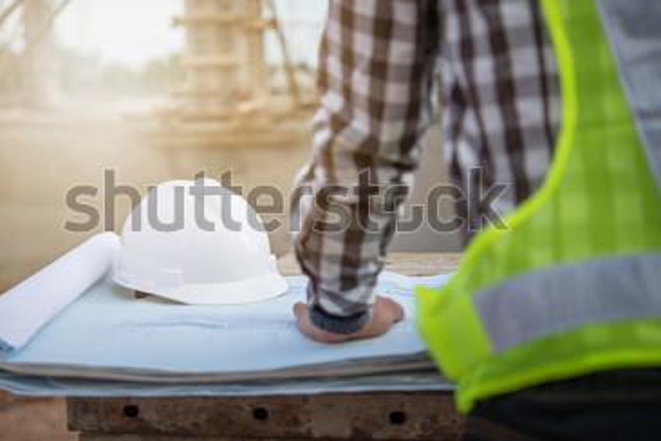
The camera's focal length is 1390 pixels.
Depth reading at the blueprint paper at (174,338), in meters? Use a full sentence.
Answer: The camera sees the blueprint paper at (174,338) at a depth of 1.95 meters.
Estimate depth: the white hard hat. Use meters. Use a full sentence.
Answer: The depth of the white hard hat is 2.26 meters.
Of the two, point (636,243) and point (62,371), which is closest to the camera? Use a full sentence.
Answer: In the comparison between point (636,243) and point (62,371), the closer to the camera is point (636,243).
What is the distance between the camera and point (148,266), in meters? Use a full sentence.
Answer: By my estimate, point (148,266) is 2.26 meters from the camera.
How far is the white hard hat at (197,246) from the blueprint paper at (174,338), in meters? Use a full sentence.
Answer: The straight-line distance between the white hard hat at (197,246) and the blueprint paper at (174,338) is 0.33 meters.
